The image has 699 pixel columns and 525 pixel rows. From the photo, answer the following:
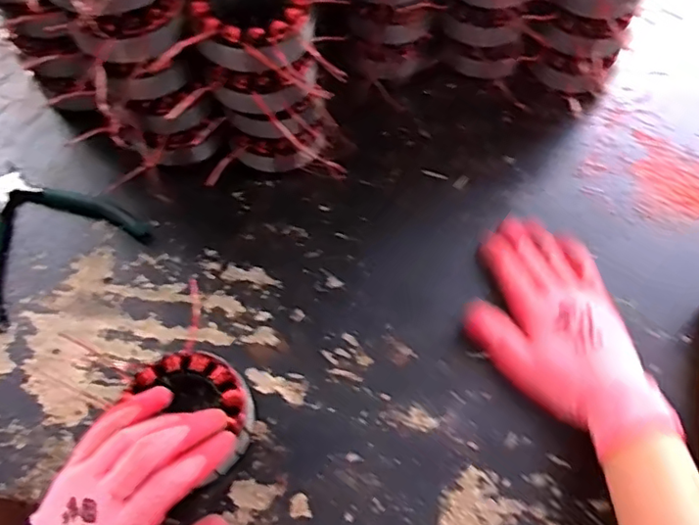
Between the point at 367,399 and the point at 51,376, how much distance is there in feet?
0.772

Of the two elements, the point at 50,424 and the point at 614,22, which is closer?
the point at 50,424

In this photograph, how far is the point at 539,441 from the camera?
415 mm

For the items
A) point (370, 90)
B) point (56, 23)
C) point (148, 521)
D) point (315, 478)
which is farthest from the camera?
point (370, 90)

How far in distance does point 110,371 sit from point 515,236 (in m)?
0.336

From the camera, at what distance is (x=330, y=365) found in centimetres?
44.1

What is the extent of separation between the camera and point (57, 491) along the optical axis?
363 mm

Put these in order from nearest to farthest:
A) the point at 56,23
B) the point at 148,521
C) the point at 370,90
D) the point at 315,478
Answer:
the point at 148,521 → the point at 315,478 → the point at 56,23 → the point at 370,90

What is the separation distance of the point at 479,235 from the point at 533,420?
0.509 ft

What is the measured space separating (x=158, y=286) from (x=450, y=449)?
0.262 m

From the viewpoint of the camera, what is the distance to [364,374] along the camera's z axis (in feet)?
1.432

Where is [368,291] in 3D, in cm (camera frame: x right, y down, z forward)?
(1.6, 2.3, 47.0)

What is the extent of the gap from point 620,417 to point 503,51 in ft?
1.127

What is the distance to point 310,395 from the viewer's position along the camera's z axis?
428 millimetres

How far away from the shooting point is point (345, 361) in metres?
0.443

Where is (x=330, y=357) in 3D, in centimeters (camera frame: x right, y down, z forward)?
(-1.5, 7.3, 44.4)

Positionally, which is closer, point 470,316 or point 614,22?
point 470,316

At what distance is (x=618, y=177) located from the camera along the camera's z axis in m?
0.521

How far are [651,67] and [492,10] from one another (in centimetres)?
19.0

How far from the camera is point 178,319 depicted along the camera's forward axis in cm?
45.7

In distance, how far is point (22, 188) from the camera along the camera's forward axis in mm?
508

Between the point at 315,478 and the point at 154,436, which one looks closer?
the point at 154,436

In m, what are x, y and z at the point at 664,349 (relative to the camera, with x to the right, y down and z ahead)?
(0.246, 0.068, 0.448)
